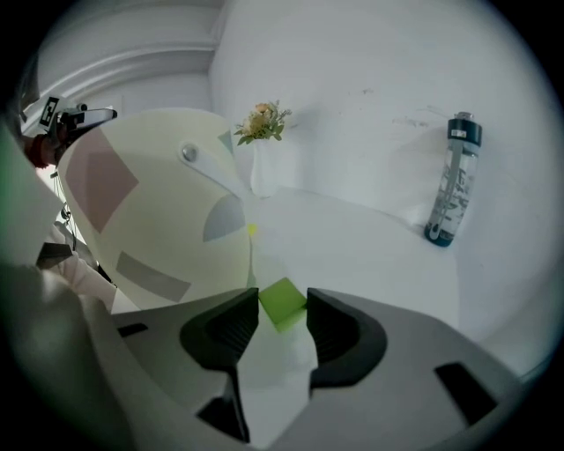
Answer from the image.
- extra depth of the point at [295, 337] over the point at [278, 321] (millimetres): 32
- extra depth of the point at [345, 132] over the point at [377, 253] (millimetres): 113
- extra depth of the point at [228, 113] over the point at [270, 304] (millimetres): 698
